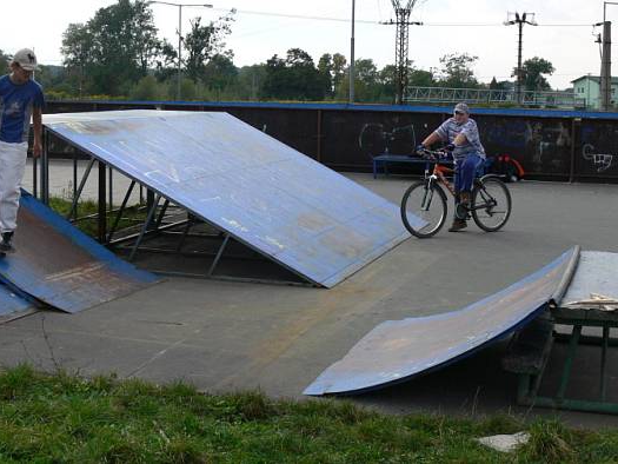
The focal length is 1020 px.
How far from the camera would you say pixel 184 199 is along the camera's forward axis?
9875 mm

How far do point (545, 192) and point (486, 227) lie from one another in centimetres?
685

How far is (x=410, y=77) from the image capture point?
78.8m

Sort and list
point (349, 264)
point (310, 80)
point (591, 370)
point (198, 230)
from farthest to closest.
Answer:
point (310, 80) → point (198, 230) → point (349, 264) → point (591, 370)

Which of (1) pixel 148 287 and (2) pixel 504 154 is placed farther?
(2) pixel 504 154

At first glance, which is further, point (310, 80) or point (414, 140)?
point (310, 80)

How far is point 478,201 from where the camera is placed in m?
14.1

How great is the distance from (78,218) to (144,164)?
357 cm

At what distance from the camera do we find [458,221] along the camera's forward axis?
14.0 m

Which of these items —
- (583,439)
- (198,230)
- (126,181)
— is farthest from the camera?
(126,181)

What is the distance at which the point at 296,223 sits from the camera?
11258 mm

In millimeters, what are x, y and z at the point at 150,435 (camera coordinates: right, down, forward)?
(-776, 992, 4956)

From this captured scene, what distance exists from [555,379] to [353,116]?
18.0m

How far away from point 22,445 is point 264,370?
224 centimetres

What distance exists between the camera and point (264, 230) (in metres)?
10.4

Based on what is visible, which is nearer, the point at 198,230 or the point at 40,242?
the point at 40,242

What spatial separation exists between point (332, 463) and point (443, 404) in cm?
136

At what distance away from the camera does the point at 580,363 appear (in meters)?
7.07

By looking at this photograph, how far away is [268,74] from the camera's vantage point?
72760 mm

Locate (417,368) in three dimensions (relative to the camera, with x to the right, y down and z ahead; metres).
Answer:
(0.63, 0.80, 5.99)

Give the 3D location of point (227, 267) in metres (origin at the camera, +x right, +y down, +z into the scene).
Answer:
(-0.87, 0.39, 10.92)

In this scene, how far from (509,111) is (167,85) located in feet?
130

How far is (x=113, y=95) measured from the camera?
6715cm
